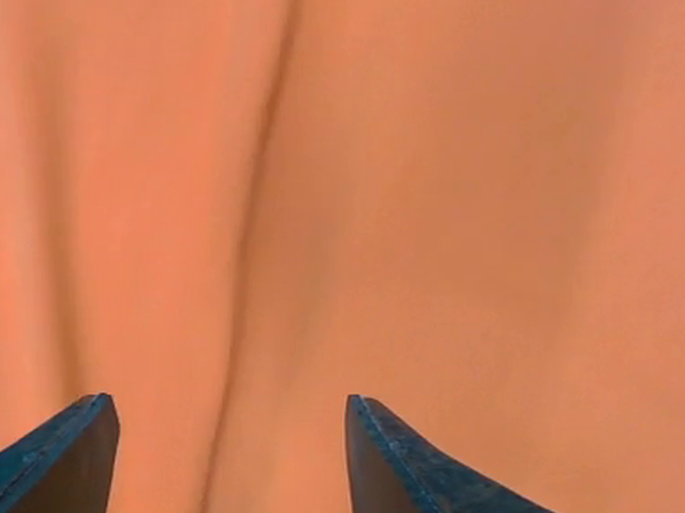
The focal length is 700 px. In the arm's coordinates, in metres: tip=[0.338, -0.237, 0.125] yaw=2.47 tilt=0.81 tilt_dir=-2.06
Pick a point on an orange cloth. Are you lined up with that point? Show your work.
Orange cloth: pixel (468, 160)
Going straight down, the gripper lands at: (295, 351)
Gap right in the image ≈ 0.059 m
Gap up in the image ≈ 0.065 m
Image right, in the arm's axes = (cos(yaw), sin(yaw)) = (cos(2.47), sin(2.47)) = (-0.783, 0.622)
Image up, in the arm's axes = (-sin(yaw), cos(yaw)) = (-0.622, -0.783)
Move = gap right * image right + gap up * image up = 0.059 * (-0.783, 0.622) + 0.065 * (-0.622, -0.783) = (-0.087, -0.014) m
Goal = tip + move = (0.338, -0.237) + (-0.087, -0.014) = (0.251, -0.251) m
Length of the move = sqrt((-0.087)^2 + (-0.014)^2) = 0.088 m
Lined up (within 0.02 m)? 0.088 >= 0.02, so no
